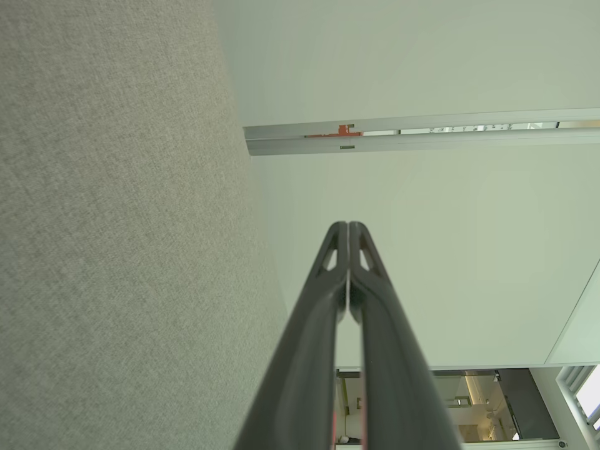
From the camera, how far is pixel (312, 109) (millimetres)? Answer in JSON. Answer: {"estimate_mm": 690}
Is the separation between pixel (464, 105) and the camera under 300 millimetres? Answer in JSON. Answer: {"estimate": false}
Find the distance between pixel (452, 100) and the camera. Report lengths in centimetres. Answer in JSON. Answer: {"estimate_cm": 62.5}
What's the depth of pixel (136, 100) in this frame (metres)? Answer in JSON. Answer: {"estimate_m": 0.211}
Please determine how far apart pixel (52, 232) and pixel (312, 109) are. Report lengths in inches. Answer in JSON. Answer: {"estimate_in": 24.2}
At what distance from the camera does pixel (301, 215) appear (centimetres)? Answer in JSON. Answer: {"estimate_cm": 85.8}
